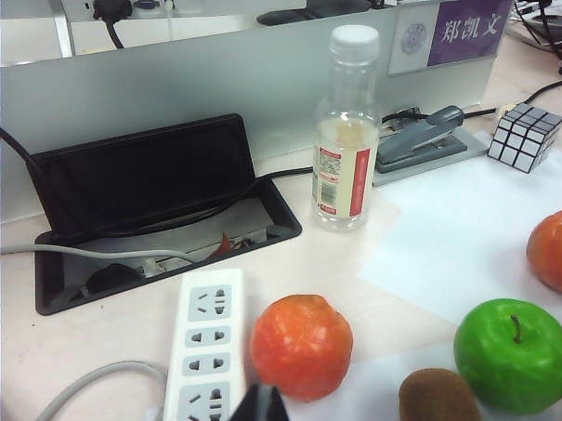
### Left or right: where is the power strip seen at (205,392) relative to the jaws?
Pretty sure it's left.

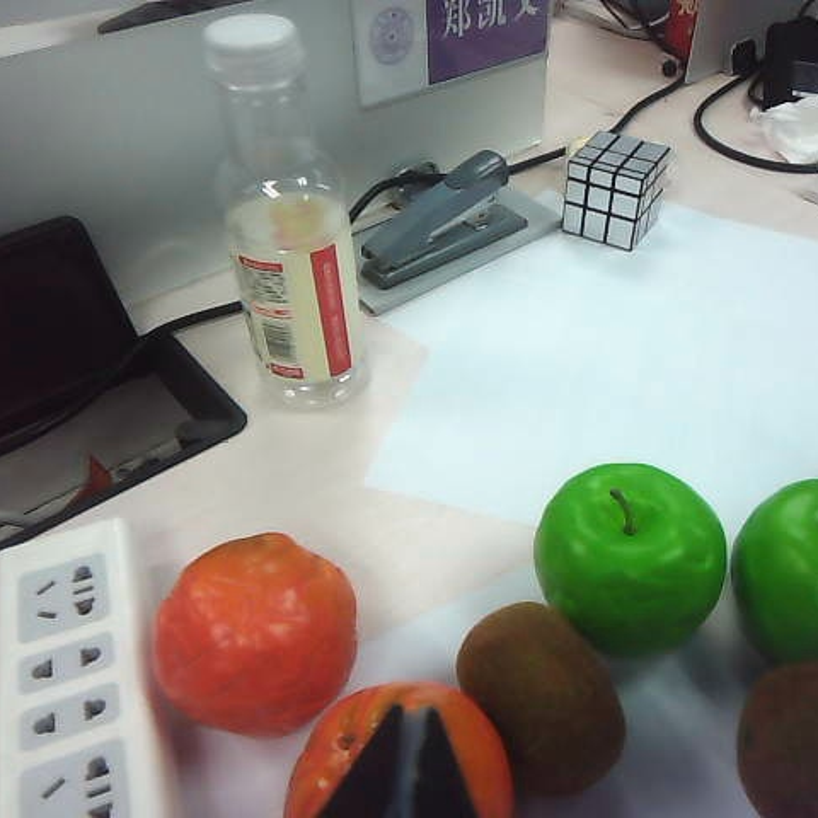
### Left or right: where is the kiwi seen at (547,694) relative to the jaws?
Pretty sure it's right.

